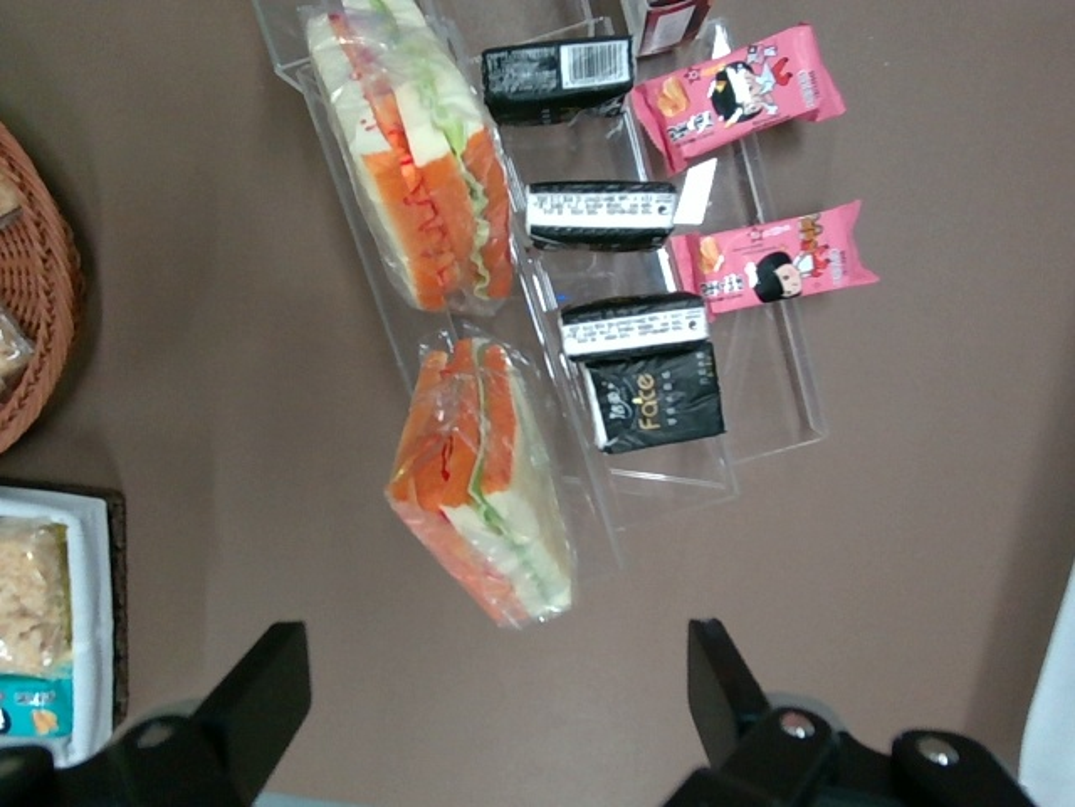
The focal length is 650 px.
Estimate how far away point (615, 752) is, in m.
0.527
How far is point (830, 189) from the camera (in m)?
0.448
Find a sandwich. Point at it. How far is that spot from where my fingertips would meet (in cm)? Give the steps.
Where the fingertips would meet: at (504, 627), depth ≈ 15.5 cm
Sandwich: at (477, 476), depth ≈ 23.1 cm
Ahead = object depth − fingertip depth = 23.1 − 15.5 = 7.6 cm
Right of the fingertips ≈ -1.4 cm
Down from the fingertips ≈ -2.8 cm
Straight-line distance = √(ahead² + right² + down²) = √(7.6² + (-1.4)² + (-2.8)²) = 8.2 cm
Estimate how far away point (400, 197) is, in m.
0.215
